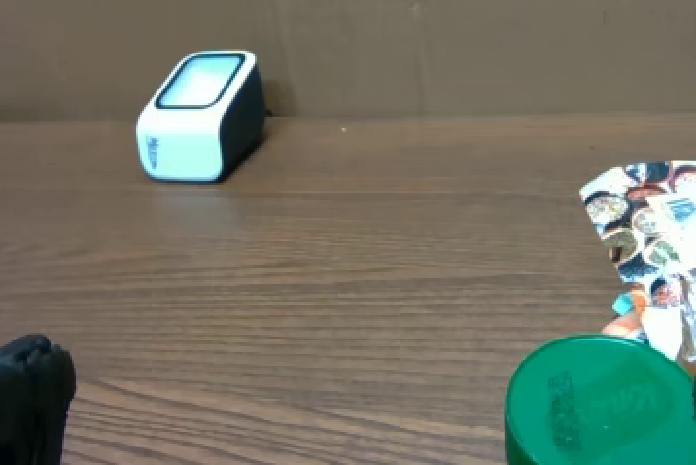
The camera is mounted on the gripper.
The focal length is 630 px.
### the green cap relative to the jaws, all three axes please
Right 0.065 metres, then down 0.096 metres, then forward 0.070 metres

